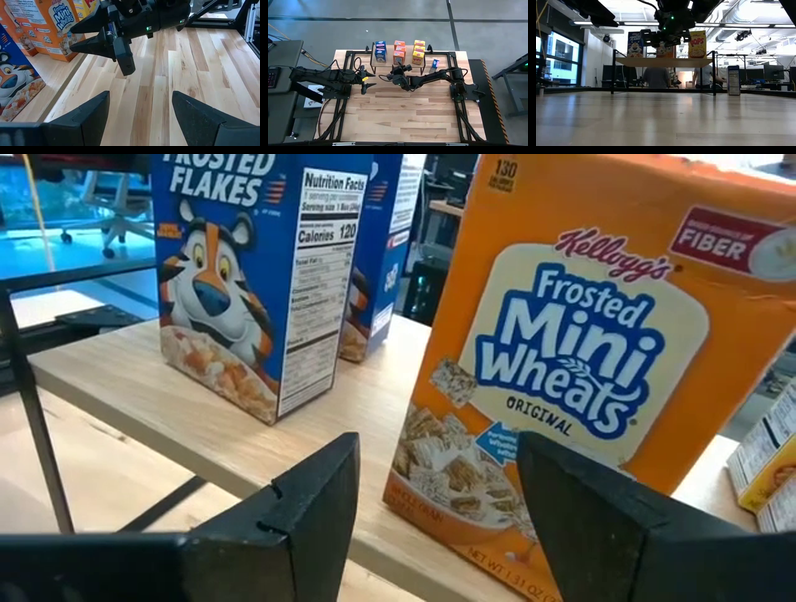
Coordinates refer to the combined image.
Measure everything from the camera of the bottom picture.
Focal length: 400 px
Is the blue box near (238, 291) still farther away than 10 cm along the line the tool tip is pointing? Format: JSON
Answer:
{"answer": false}
To get my fingers lined up with the blue box near (238, 291), which way and how far do I move sideways? [cm] Roughly is fine. Format: JSON Count right as positive.
Answer:
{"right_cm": -7}
How big a vertical shift, in the gripper's own frame, aims the gripper at the blue box near (238, 291)? [cm] Roughly is fine. Format: JSON Count down as positive.
Answer:
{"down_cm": -3}
